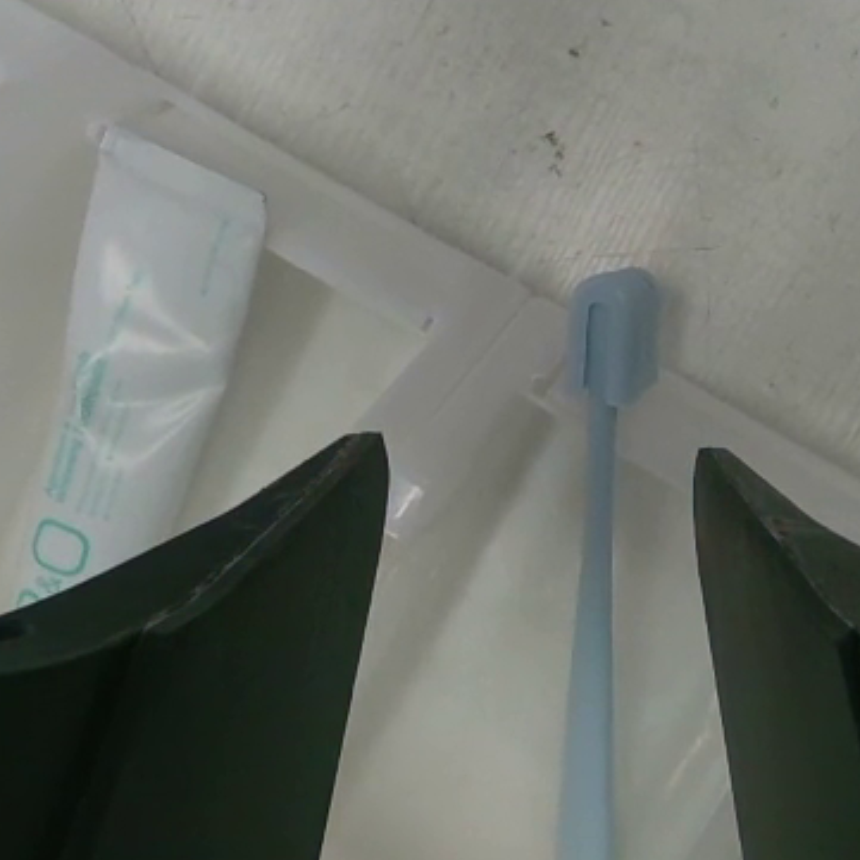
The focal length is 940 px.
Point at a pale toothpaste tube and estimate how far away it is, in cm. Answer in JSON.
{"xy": [172, 239], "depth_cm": 22.0}
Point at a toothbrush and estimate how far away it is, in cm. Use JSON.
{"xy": [611, 334], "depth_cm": 20.1}
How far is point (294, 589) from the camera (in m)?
0.10
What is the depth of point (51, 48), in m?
0.24
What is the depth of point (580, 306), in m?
0.20
